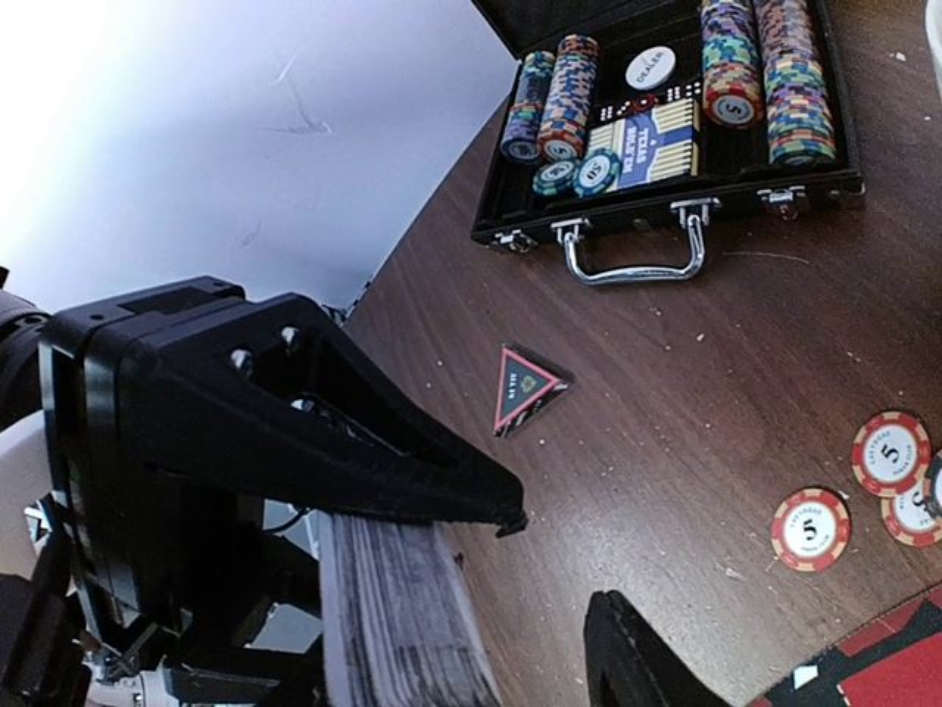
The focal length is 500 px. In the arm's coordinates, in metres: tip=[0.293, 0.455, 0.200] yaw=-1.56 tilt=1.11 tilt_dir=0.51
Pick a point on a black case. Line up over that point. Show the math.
Black case: pixel (738, 183)
Spot straight below the gripper: (743, 580)
Gap right in the image ≈ 0.059 m
Gap up in the image ≈ 0.197 m
Image right, in the arm's axes = (cos(yaw), sin(yaw)) = (cos(-1.56), sin(-1.56)) = (0.011, -1.000)
Image up, in the arm's axes = (-sin(yaw), cos(yaw)) = (1.000, 0.011)
Move = gap right × image right + gap up × image up = 0.059 × (0.011, -1.000) + 0.197 × (1.000, 0.011) = (0.198, -0.057) m
New position = tip + move = (0.293, 0.455) + (0.198, -0.057) = (0.491, 0.398) m
Length of the move = √(0.198² + (-0.057)²) = 0.206 m
Lined up already (within 0.02 m)? 0.206 ≥ 0.02, so no
